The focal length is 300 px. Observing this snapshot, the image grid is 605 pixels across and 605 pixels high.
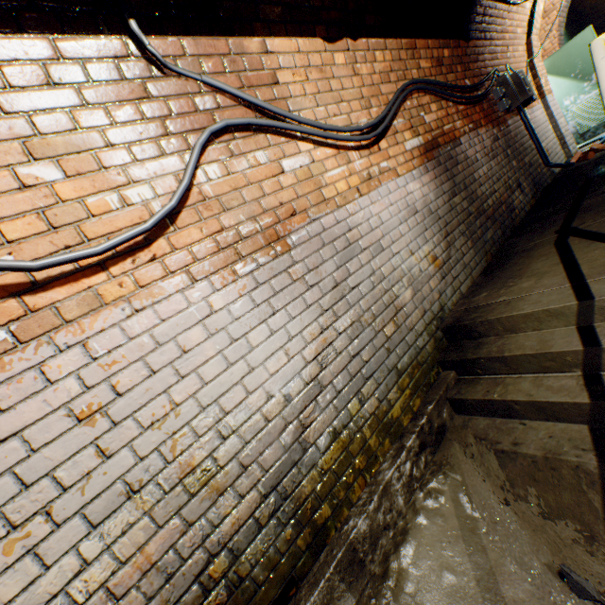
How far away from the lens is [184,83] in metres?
1.68

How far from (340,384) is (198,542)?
1.06 metres

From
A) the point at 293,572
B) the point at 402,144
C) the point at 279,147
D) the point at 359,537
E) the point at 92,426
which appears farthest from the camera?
the point at 402,144

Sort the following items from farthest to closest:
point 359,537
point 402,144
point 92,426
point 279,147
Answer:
point 402,144, point 279,147, point 359,537, point 92,426

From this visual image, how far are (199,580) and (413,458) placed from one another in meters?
1.36

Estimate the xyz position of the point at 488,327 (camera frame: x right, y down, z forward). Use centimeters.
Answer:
(142, 19, 232)

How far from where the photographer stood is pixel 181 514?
4.33 feet

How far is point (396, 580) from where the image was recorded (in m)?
1.54

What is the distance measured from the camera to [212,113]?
5.81ft

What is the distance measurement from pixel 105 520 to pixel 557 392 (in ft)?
7.72

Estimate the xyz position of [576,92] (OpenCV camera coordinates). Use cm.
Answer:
(623, -479, 688)

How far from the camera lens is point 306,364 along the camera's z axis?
183 centimetres

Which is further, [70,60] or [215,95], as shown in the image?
[215,95]

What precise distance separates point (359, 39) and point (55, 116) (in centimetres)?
254

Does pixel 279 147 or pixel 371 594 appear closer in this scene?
pixel 371 594

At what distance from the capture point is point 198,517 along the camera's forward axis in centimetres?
135

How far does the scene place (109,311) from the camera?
4.37 ft

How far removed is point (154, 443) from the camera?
1323mm

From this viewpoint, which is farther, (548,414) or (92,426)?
(548,414)

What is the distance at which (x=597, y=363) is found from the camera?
5.63 feet

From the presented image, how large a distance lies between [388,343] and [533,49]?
24.4ft

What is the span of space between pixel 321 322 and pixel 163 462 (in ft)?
3.70

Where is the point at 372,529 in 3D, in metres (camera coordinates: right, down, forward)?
(0.39, 1.27, 1.69)
